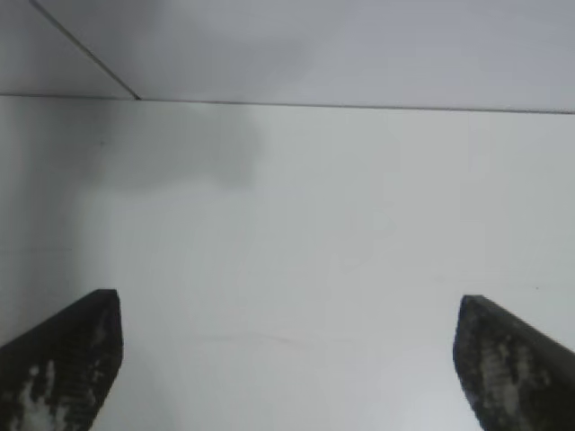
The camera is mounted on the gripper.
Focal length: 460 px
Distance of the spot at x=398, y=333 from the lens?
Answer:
Relative to the camera, the spot at x=398, y=333 sits at a depth of 14.0 inches.
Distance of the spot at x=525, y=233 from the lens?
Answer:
The spot at x=525, y=233 is at a depth of 14.3 inches.
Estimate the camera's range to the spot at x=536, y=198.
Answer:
The range from the camera to the spot at x=536, y=198 is 14.4 inches.
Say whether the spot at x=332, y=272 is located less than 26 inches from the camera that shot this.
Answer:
Yes
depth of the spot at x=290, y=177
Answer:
The camera's distance to the spot at x=290, y=177 comes out to 14.4 inches.
